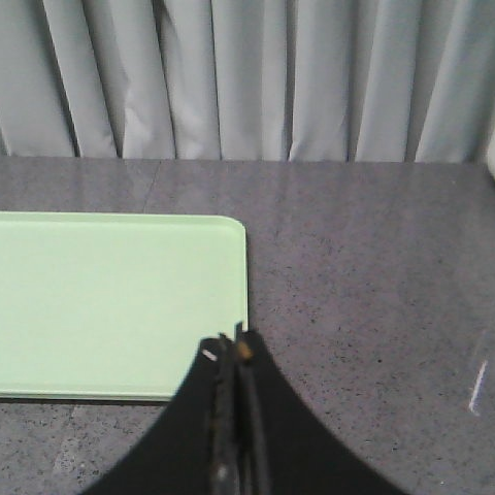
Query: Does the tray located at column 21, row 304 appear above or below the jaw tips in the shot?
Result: The tray located at column 21, row 304 appears above the jaw tips in the shot.
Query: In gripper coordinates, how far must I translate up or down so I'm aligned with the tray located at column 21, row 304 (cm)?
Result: Move 15.5 cm down.
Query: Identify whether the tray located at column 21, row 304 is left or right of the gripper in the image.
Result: That's left.
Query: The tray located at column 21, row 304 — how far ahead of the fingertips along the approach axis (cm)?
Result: Approximately 32.1 cm.
